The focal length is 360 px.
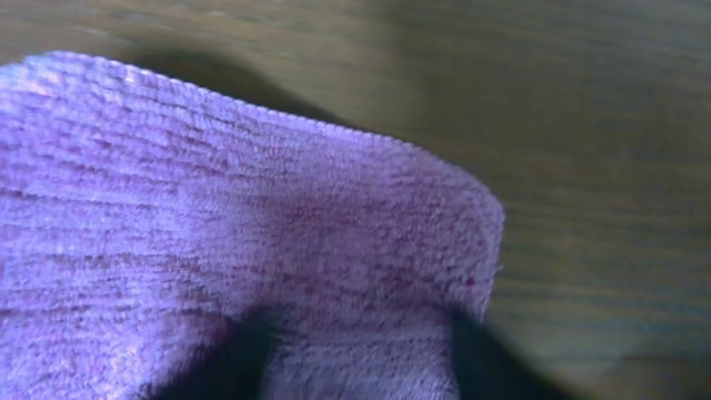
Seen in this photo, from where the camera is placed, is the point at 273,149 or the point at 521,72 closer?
the point at 273,149

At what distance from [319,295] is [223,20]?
0.271 feet

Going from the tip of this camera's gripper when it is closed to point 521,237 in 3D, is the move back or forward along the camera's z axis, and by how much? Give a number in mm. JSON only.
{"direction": "forward", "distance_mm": 20}

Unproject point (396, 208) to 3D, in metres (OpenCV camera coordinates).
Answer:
(0.012, 0.003, 0.101)

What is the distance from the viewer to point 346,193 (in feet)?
0.326

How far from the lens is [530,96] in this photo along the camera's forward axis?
4.63 inches

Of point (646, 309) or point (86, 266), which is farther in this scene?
point (646, 309)

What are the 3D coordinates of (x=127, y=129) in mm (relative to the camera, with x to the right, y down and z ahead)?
(-56, -17, 90)

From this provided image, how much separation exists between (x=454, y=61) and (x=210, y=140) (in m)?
0.078

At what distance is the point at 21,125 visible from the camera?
87 mm

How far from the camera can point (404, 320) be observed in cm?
10.0

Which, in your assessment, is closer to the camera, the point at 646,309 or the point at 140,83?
the point at 140,83

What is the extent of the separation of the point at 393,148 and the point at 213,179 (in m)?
0.051

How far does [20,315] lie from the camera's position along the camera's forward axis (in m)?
0.086

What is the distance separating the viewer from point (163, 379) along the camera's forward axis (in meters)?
0.090

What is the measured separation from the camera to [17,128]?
87 millimetres

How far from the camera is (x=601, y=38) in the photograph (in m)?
0.123

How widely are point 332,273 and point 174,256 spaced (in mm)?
41

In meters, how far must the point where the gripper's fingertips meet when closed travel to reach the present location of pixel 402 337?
0.015

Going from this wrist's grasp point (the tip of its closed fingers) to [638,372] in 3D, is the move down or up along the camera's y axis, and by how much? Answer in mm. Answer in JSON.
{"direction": "down", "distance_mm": 23}

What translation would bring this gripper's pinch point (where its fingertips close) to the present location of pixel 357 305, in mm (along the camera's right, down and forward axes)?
(2, -6, 3)

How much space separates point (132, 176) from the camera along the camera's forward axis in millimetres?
90

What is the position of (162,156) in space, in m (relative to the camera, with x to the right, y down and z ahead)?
(-0.048, -0.011, 0.091)

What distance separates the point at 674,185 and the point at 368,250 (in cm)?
11.3

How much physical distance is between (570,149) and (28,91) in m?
0.156
